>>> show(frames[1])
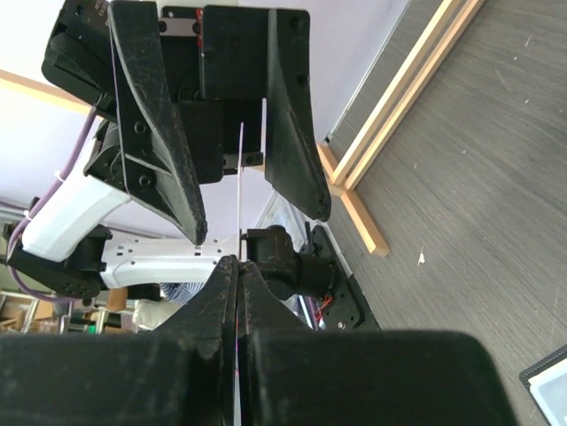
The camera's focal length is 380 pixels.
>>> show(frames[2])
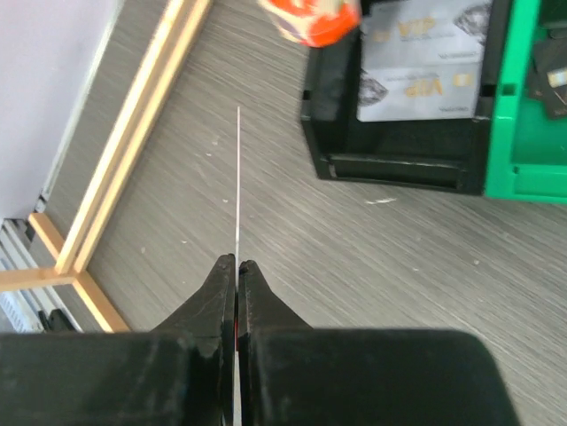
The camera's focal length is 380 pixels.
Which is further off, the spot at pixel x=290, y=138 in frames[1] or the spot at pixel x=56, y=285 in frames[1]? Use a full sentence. Given the spot at pixel x=290, y=138 in frames[1] and the spot at pixel x=56, y=285 in frames[1], the farther one from the lens is the spot at pixel x=56, y=285 in frames[1].
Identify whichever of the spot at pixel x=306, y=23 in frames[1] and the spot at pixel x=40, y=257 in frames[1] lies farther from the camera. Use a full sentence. Comparing the spot at pixel x=306, y=23 in frames[1] with the spot at pixel x=40, y=257 in frames[1], the object at greater depth is the spot at pixel x=40, y=257 in frames[1].
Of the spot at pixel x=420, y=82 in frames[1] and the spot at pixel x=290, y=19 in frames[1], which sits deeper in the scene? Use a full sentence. Out of the spot at pixel x=420, y=82 in frames[1] and the spot at pixel x=290, y=19 in frames[1], the one further from the camera is the spot at pixel x=420, y=82 in frames[1].
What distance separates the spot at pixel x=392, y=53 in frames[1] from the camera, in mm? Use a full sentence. The estimated depth of the spot at pixel x=392, y=53 in frames[1] from the camera is 610 millimetres.
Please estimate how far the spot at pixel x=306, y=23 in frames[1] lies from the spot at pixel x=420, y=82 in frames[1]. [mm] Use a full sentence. From the spot at pixel x=306, y=23 in frames[1] to the spot at pixel x=420, y=82 in frames[1] it is 345 millimetres.
